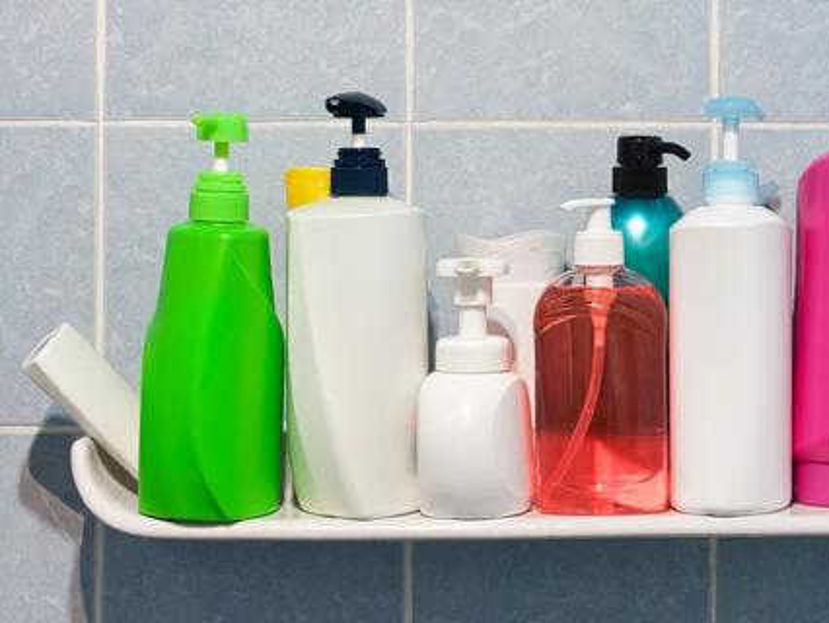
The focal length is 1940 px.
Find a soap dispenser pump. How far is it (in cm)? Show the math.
Position in the image: (357, 331)
Edge pixels: (353, 514), (357, 94)
Span in pixels = √((357 - 353)² + (514 - 94)²) = 420 px
Physical span ≈ 22.8 cm
Depth = focal length · physical span / span in pixels = 1940 · 22.8 / 420 = 105.3 cm
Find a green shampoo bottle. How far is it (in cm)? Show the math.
Position in the image: (213, 357)
Edge pixels: (205, 520), (224, 115)
Span in pixels = √((224 - 205)² + (520 - 115)²) = 405 px
Physical span ≈ 21.9 cm
Depth = focal length · physical span / span in pixels = 1940 · 21.9 / 405 = 104.9 cm
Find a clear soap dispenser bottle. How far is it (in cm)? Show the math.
Position in the image: (602, 382)
Edge pixels: (598, 199), (602, 511)
Span in pixels = √((602 - 598)² + (511 - 199)²) = 312 px
Physical span ≈ 17.3 cm
Depth = focal length · physical span / span in pixels = 1940 · 17.3 / 312 = 107.6 cm
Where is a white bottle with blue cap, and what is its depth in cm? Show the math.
Position in the image: (732, 339)
Edge pixels: (732, 98), (732, 514)
Span in pixels = 514 - 98 = 416 px
Physical span ≈ 22.7 cm
Depth = focal length · physical span / span in pixels = 1940 · 22.7 / 416 = 105.9 cm
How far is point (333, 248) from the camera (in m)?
1.045
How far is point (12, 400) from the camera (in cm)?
118.6
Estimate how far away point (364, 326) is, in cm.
104.8
